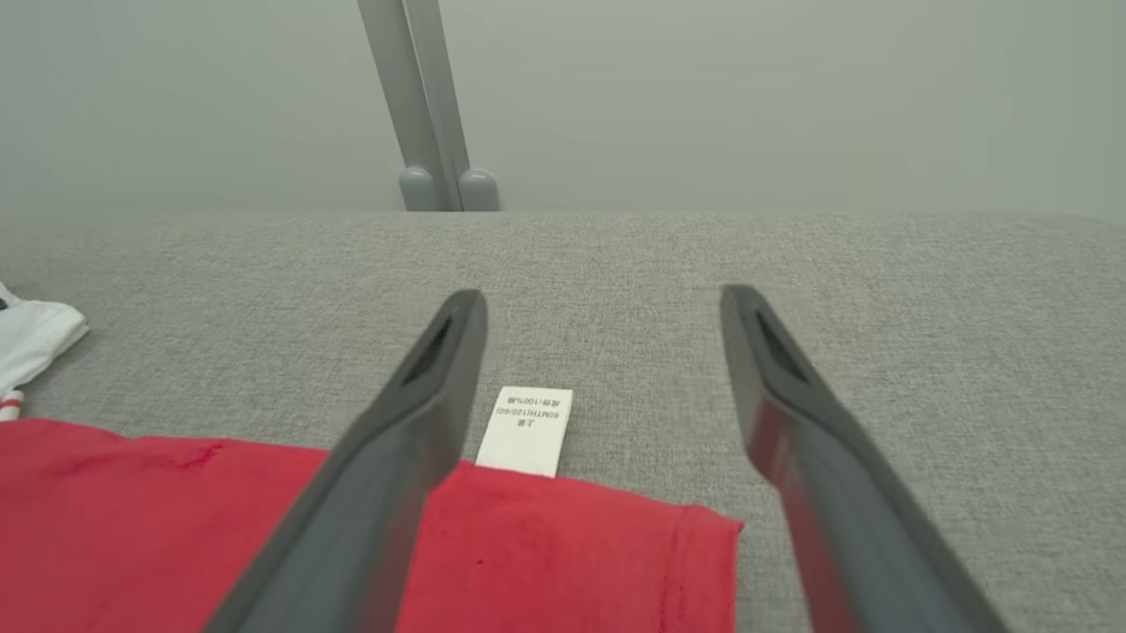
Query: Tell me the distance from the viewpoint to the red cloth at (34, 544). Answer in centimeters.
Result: 17.6 cm
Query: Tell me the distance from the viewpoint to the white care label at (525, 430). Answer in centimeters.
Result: 20.1 cm
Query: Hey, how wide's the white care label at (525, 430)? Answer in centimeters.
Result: 2.6 cm
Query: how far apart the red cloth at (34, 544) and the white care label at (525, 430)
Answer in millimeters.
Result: 156 mm
